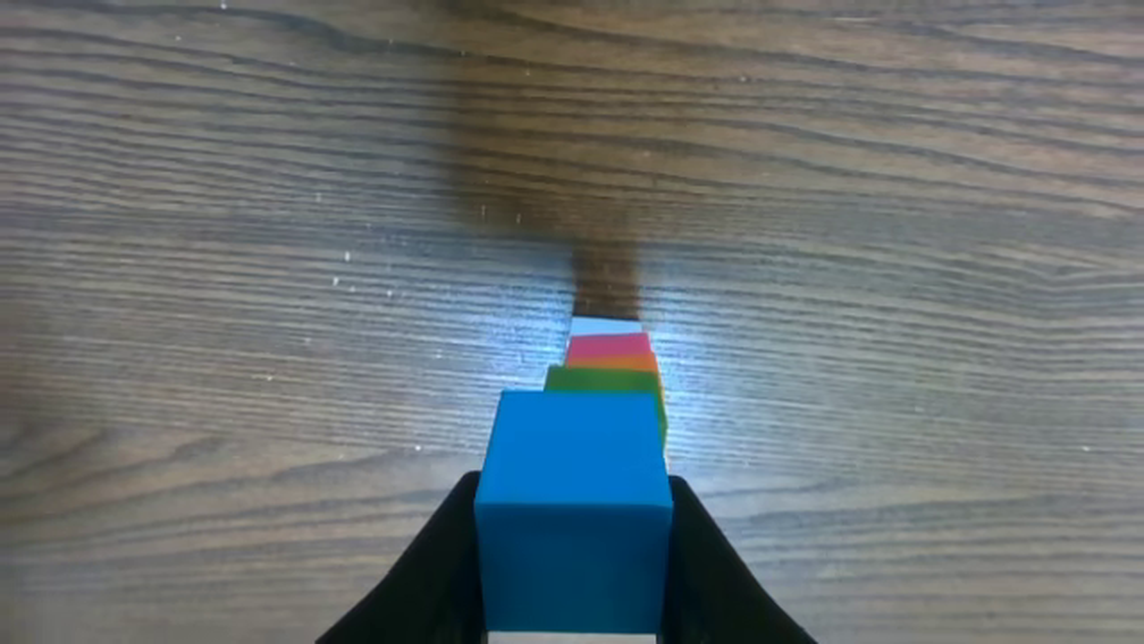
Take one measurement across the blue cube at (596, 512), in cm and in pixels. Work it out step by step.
Real size ~ 2.6 cm
Edge pixels: (476, 512), (671, 512)
Apparent size = 671 - 476 = 195 px
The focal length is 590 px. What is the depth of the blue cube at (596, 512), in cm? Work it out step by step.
Depth = focal length * real size / apparent size = 590 * 2.6 / 195 = 7.9 cm
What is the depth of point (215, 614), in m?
0.271
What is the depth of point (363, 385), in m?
0.230
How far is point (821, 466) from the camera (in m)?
0.230
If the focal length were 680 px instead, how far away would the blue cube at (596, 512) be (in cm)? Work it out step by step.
Depth = focal length * real size / apparent size = 680 * 2.6 / 195 = 9.1 cm
